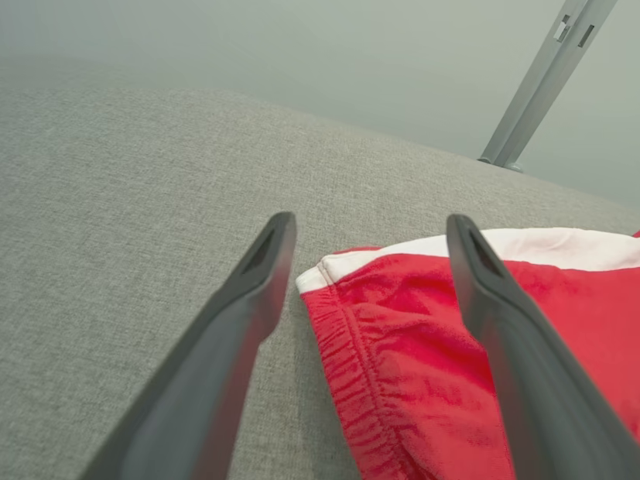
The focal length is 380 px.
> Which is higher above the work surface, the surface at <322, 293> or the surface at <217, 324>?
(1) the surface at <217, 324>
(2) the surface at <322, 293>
(1) the surface at <217, 324>
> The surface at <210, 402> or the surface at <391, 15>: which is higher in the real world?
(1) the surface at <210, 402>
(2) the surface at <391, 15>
(1) the surface at <210, 402>
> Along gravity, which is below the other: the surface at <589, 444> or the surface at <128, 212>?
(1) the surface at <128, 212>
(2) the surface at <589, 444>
(1) the surface at <128, 212>
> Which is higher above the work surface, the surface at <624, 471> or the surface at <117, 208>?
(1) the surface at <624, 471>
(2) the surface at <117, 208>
(1) the surface at <624, 471>
